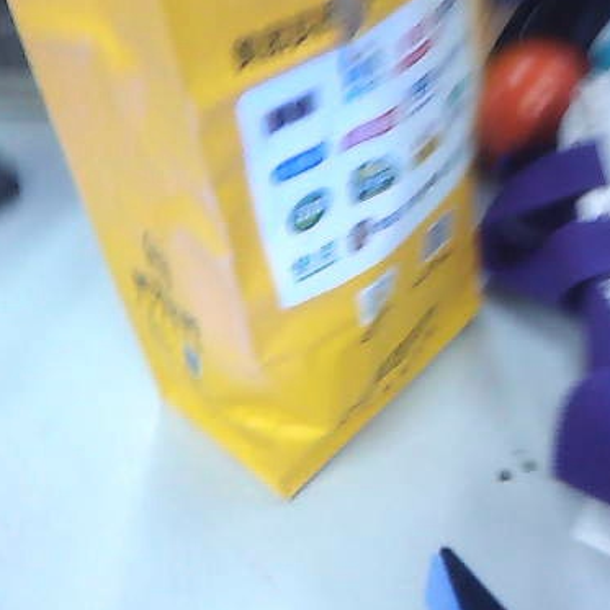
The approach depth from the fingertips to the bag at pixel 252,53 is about 13.7 cm.
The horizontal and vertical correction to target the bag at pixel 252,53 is 0.3 cm to the right and 2.8 cm up.
